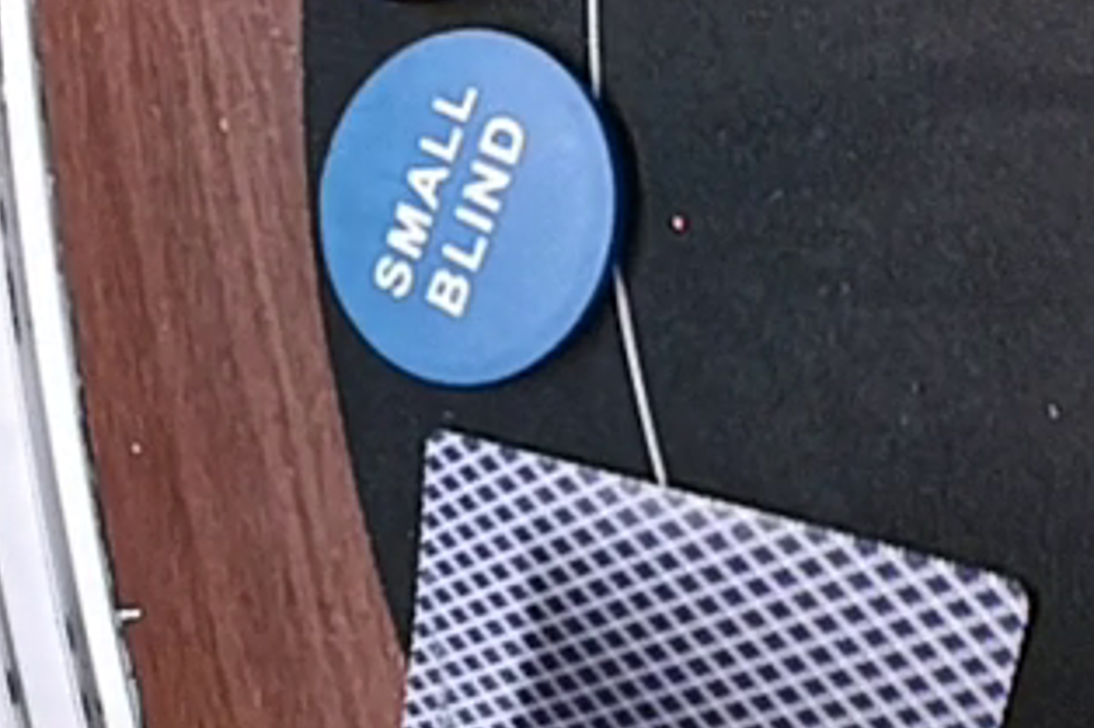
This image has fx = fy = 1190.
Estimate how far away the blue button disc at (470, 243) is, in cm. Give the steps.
True size: about 4.8 cm
Edge pixels: (470, 29), (470, 384)
Size in pixels = 384 - 29 = 355 px
Distance = focal length * true size / size in pixels = 1190 * 4.8 / 355 = 16.1 cm
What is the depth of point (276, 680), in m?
0.199
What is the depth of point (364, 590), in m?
0.185
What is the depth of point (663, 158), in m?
0.141
